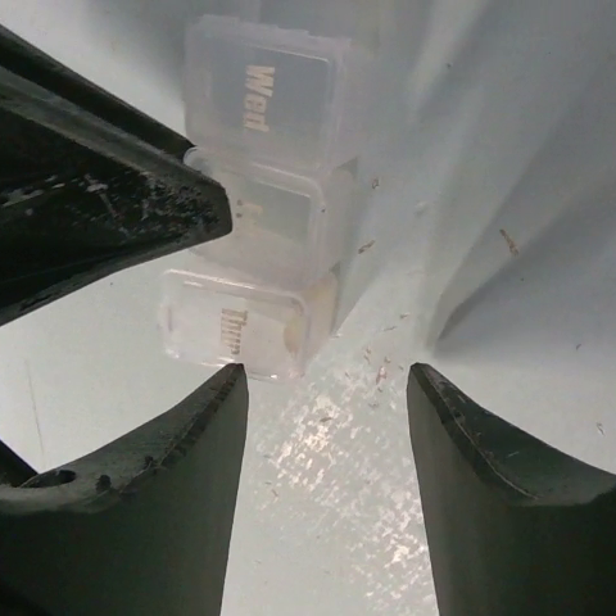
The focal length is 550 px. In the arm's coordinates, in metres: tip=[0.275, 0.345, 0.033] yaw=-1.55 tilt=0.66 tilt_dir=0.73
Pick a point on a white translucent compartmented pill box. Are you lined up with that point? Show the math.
White translucent compartmented pill box: pixel (277, 84)
Where the gripper would land if lowered straight down: (354, 347)
Error right in the image ≈ -0.012 m
Error up in the image ≈ 0.072 m
Image right, in the arm's axes = (cos(yaw), sin(yaw)) = (cos(-1.55), sin(-1.55)) = (0.021, -1.000)
Image up, in the arm's axes = (-sin(yaw), cos(yaw)) = (1.000, 0.021)
Move = error right * image right + error up * image up = -0.012 * (0.021, -1.000) + 0.072 * (1.000, 0.021) = (0.072, 0.014) m
Target = tip + move = (0.275, 0.345) + (0.072, 0.014) = (0.347, 0.359) m
Distance to move = sqrt(0.072^2 + 0.014^2) = 0.073 m
Lined up (within 0.02 m)? 0.073 >= 0.02, so no
